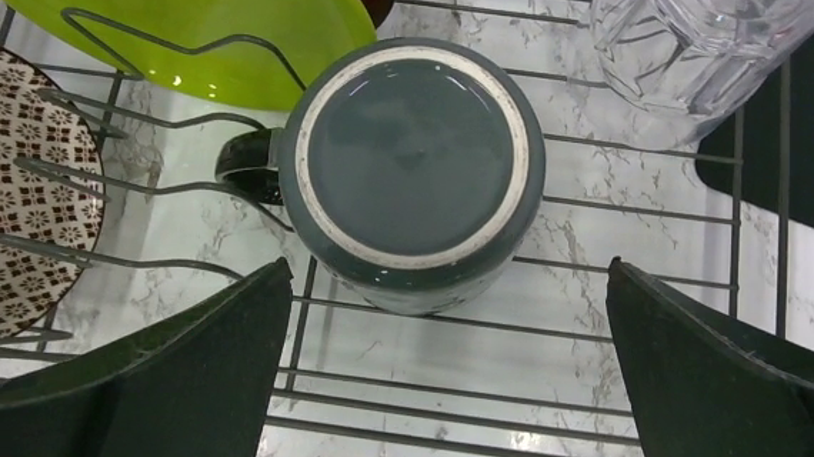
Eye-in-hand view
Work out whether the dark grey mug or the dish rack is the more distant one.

The dish rack.

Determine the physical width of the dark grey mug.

8.1 centimeters.

